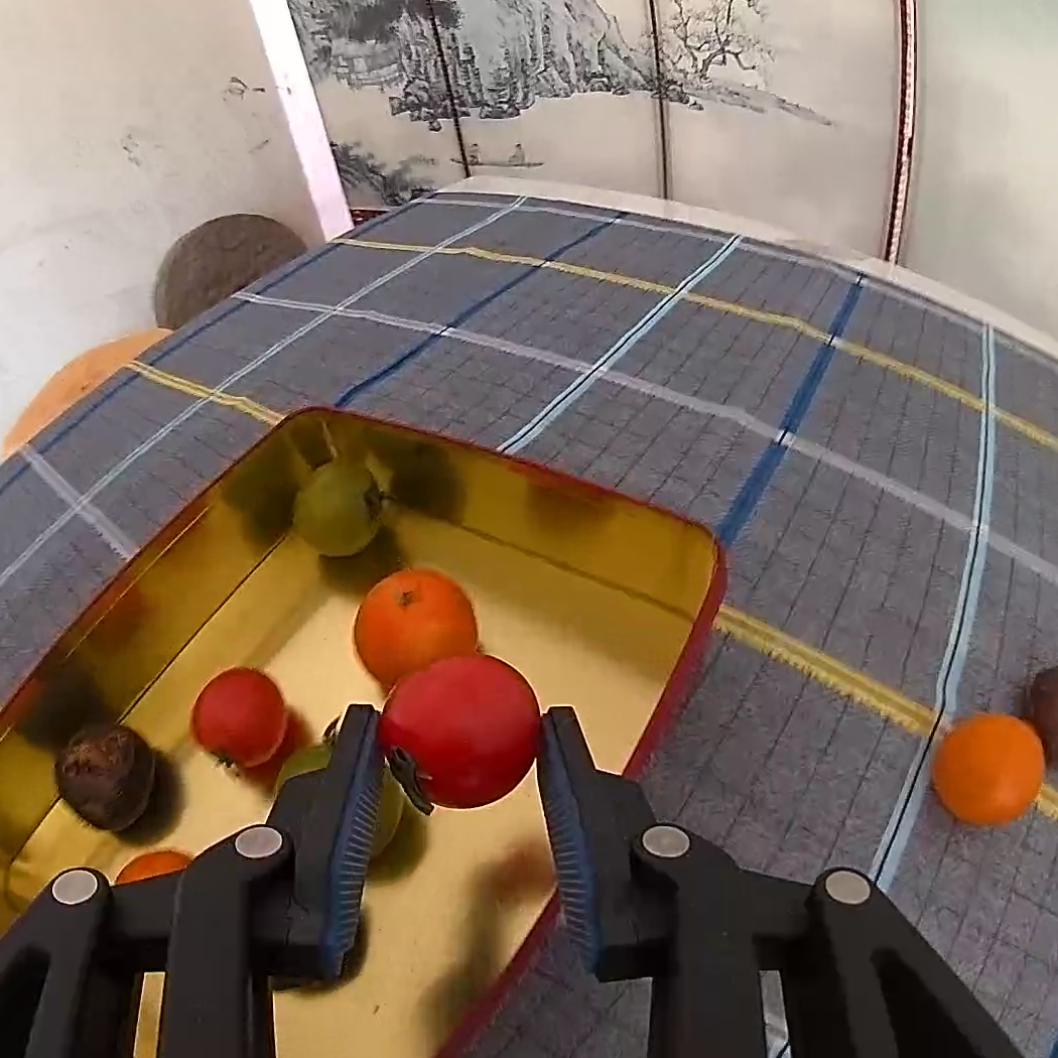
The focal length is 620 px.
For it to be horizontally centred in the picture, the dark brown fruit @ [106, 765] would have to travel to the right.
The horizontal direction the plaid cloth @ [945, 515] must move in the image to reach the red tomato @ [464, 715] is left.
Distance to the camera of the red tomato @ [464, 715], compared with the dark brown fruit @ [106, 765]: closer.
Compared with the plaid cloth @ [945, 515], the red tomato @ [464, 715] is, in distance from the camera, closer.
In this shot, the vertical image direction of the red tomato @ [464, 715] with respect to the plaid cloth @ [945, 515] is down.
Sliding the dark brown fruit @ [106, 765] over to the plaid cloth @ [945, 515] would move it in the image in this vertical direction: up.
